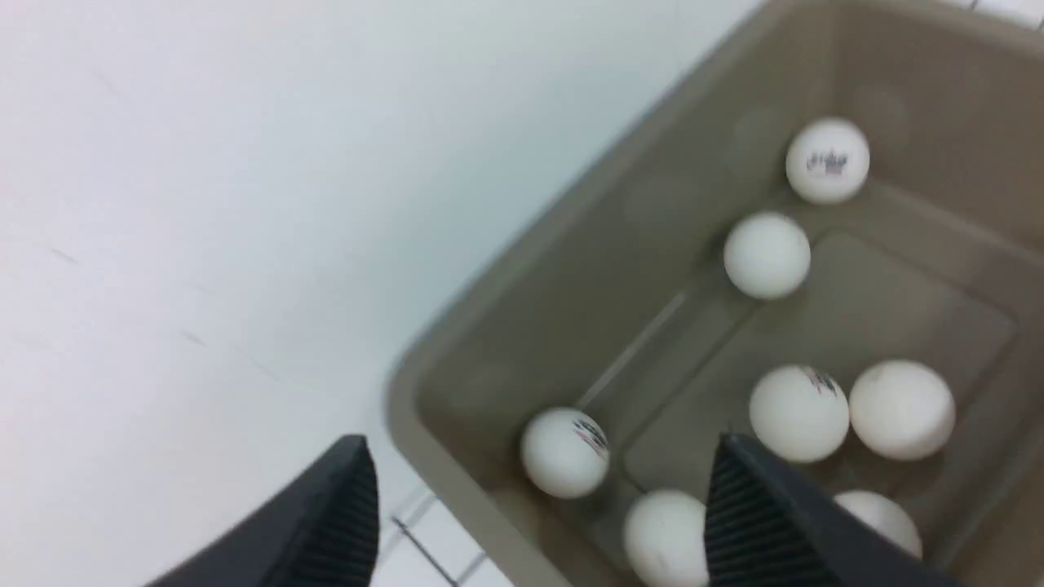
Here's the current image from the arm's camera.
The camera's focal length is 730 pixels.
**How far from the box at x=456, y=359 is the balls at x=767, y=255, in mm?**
roughly 156 mm

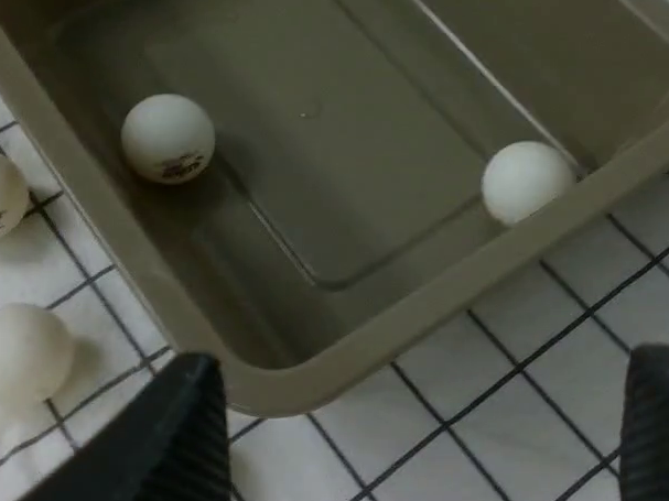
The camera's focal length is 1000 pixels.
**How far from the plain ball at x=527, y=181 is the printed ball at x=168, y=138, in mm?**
roughly 154 mm

